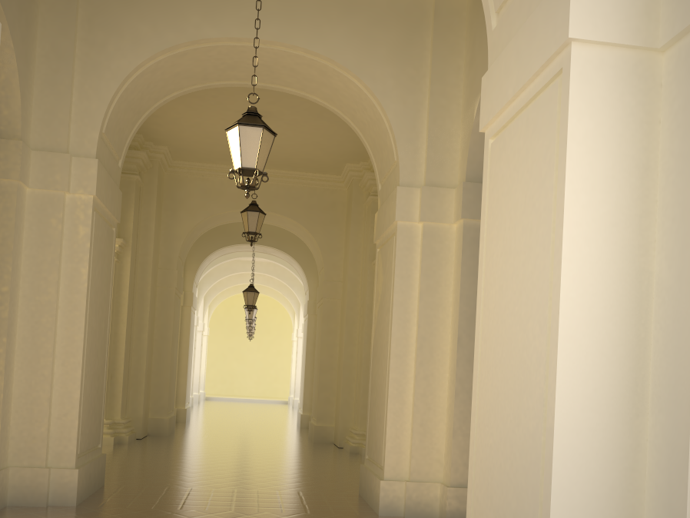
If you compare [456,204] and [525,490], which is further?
[456,204]

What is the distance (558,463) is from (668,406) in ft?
2.12

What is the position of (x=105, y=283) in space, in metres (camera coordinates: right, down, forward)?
(-3.10, 0.32, 8.70)

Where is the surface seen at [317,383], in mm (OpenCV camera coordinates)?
(-678, 3079, 16530)

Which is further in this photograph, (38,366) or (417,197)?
(417,197)

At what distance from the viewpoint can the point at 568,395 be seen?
3.66 meters

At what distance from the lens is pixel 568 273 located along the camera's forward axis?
3.78 metres

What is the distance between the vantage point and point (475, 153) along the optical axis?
26.9 ft

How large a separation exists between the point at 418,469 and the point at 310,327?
1335cm

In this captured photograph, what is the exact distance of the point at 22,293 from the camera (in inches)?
297

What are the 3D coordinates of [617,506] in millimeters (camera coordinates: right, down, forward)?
(1510, 1358, 3595)

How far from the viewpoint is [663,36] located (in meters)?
4.00

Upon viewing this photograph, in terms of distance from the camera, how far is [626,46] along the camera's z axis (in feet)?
13.2

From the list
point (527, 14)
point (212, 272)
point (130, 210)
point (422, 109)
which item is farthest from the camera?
point (212, 272)

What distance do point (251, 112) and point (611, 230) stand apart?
3.89 meters

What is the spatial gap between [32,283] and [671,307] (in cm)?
658

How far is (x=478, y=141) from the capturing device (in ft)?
26.8

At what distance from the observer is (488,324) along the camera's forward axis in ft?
15.8

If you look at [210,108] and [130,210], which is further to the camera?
[130,210]

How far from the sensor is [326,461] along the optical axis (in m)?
12.6

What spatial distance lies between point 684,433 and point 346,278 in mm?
12887

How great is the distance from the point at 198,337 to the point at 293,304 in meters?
4.97

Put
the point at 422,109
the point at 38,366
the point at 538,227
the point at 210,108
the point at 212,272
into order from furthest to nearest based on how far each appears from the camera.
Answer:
the point at 212,272 > the point at 210,108 > the point at 422,109 > the point at 38,366 > the point at 538,227
